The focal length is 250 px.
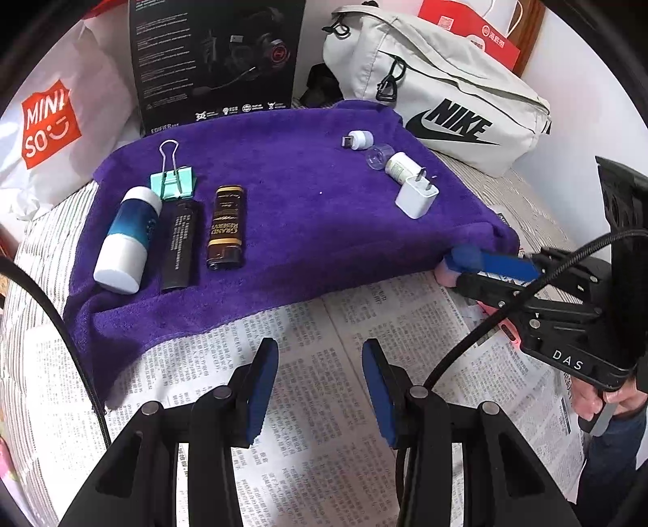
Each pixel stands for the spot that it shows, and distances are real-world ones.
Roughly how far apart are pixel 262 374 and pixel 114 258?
4.60 inches

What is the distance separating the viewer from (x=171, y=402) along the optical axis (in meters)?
0.114

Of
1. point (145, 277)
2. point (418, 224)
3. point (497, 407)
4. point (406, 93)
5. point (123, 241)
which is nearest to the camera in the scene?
point (497, 407)

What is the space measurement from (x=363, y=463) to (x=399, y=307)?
0.344 ft

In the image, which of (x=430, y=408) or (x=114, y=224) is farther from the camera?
(x=114, y=224)

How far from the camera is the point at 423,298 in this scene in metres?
0.173

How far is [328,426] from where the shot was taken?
12.2 cm

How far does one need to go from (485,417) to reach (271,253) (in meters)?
0.153

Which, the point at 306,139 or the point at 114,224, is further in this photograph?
the point at 306,139

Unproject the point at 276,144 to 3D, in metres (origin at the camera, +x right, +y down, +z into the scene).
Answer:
(-0.047, -0.149, 0.237)

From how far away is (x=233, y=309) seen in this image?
0.130 m

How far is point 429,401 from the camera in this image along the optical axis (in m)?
0.070

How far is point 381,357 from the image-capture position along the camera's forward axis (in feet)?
0.325

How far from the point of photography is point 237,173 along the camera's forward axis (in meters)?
0.207

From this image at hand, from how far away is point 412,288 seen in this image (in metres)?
0.175

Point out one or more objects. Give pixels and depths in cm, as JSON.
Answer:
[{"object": "white Nike bag", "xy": [442, 89], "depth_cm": 21.4}]

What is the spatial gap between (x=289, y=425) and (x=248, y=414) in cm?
6.1

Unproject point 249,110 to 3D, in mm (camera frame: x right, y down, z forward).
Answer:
(-96, -234, 271)
